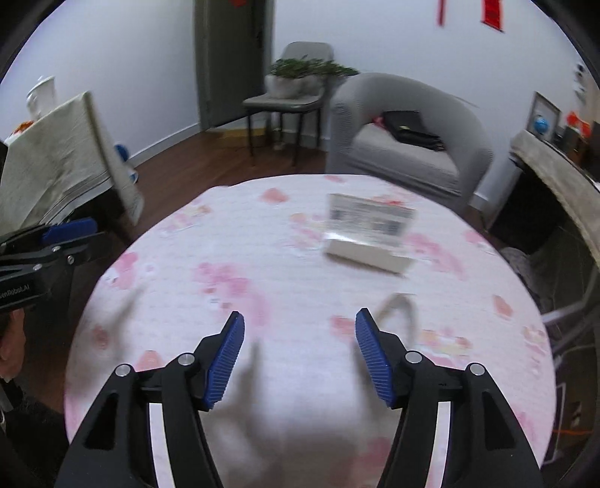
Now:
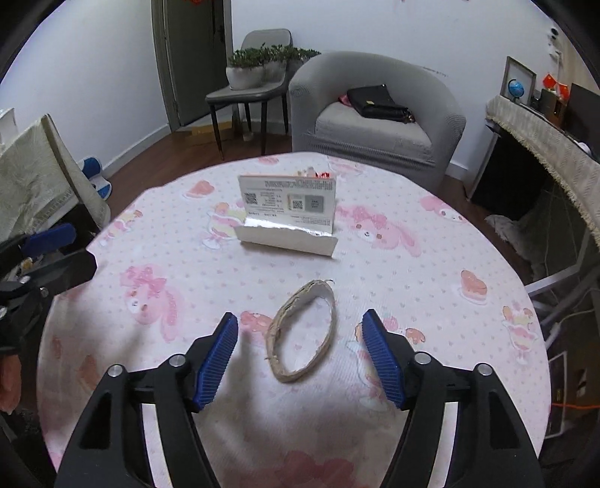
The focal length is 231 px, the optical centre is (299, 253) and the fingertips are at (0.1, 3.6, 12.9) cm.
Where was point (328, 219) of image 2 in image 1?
[401, 242]
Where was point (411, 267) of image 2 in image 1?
[459, 289]
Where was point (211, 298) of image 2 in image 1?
[300, 302]
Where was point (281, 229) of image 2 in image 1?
[368, 247]
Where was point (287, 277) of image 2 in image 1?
[368, 288]
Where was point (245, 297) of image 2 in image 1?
[334, 303]
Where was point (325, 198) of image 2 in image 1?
[403, 225]
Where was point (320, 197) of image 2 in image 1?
[399, 223]
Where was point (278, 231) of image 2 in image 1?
[366, 248]
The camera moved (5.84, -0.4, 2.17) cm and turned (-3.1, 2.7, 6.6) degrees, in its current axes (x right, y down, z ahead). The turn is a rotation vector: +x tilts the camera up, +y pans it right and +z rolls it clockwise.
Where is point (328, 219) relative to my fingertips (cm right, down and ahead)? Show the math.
In image 1: (401, 242)
Lens distortion: too large to triangulate
Estimated depth ≈ 17.9 cm
Right of the camera = (x - centre x) · depth / focal length = (328 - 299) · 17.9 / 231 = 2.2 cm
Down from the camera = (y - centre y) · depth / focal length = (219 - 253) · 17.9 / 231 = -2.6 cm
From the fingertips = (right, down, depth) - fingertips = (2.2, -2.6, 17.9) - (0.1, 3.6, 12.9) = (2.1, -6.2, 5.0) cm
Between the fingers? no
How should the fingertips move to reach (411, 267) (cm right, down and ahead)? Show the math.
In image 1: (459, 289)
Lens distortion: too large to triangulate
Estimated depth ≈ 16.7 cm
Right of the camera ≈ 8.9 cm
Down from the camera ≈ 1.1 cm
From the fingertips = (right, down, depth) - fingertips = (8.9, 1.1, 16.7) - (0.1, 3.6, 12.9) = (8.8, -2.5, 3.8) cm
Between the fingers? no
